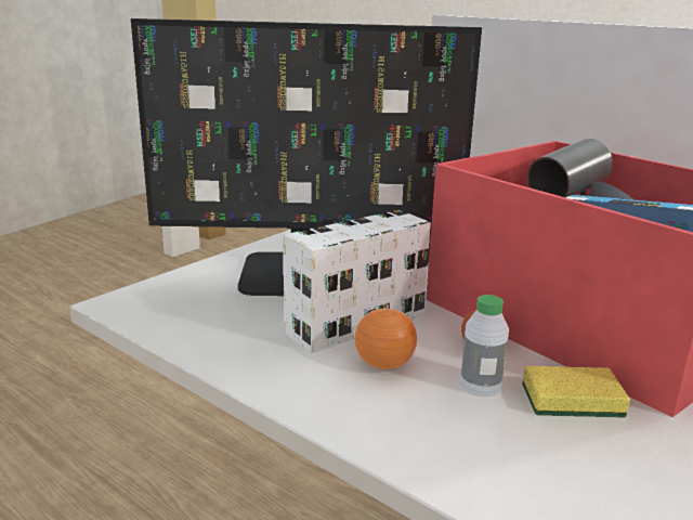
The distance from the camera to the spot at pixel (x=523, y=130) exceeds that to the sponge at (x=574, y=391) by 0.726 meters.
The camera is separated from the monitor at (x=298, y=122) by 1.044 meters.
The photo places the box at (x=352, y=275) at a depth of 0.903 meters.
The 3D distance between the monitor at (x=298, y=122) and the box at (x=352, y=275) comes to 0.286 meters.
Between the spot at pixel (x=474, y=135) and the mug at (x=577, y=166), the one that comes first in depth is the mug at (x=577, y=166).
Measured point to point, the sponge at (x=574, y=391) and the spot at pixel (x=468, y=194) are 0.312 meters apart.
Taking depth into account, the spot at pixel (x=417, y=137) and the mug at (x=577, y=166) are 0.245 meters apart.
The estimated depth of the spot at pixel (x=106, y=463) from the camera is 1.974 meters.
